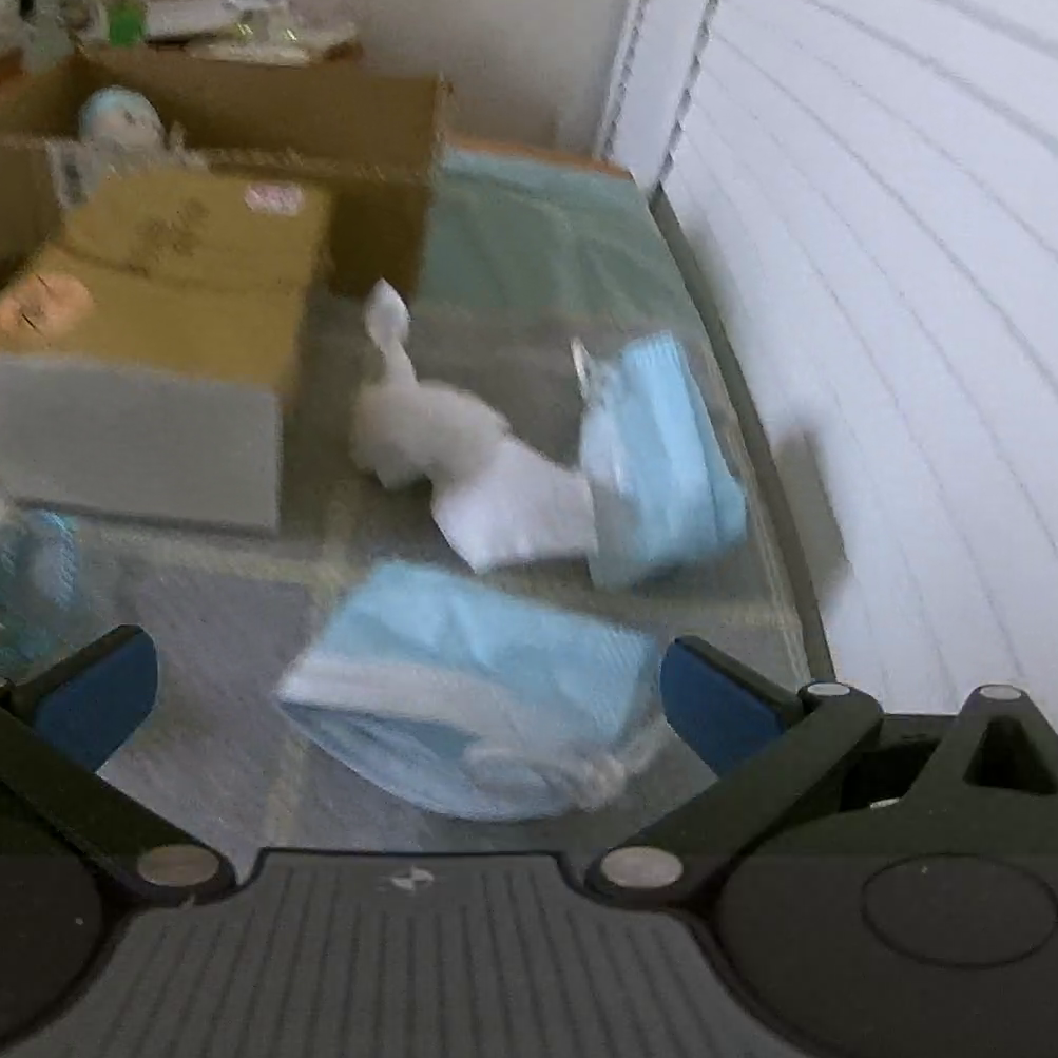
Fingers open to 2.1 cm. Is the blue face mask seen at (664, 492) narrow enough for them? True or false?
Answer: false
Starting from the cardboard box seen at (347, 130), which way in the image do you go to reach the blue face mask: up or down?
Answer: down
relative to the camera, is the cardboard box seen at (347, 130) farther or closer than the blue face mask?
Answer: farther
